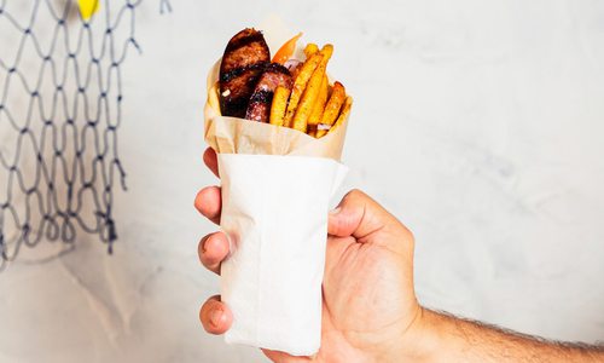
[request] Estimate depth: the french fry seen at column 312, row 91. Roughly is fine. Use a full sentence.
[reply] The french fry seen at column 312, row 91 is at a depth of 0.51 m.
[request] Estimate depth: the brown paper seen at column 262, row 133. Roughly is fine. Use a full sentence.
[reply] The brown paper seen at column 262, row 133 is at a depth of 0.51 m.
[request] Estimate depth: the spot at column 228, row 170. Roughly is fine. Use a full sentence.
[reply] The spot at column 228, row 170 is at a depth of 0.51 m.
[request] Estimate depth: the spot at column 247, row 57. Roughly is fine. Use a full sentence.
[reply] The spot at column 247, row 57 is at a depth of 0.53 m.
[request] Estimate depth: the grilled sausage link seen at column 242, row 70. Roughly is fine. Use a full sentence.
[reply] The grilled sausage link seen at column 242, row 70 is at a depth of 0.53 m.
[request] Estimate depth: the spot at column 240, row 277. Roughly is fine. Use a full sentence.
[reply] The spot at column 240, row 277 is at a depth of 0.52 m.
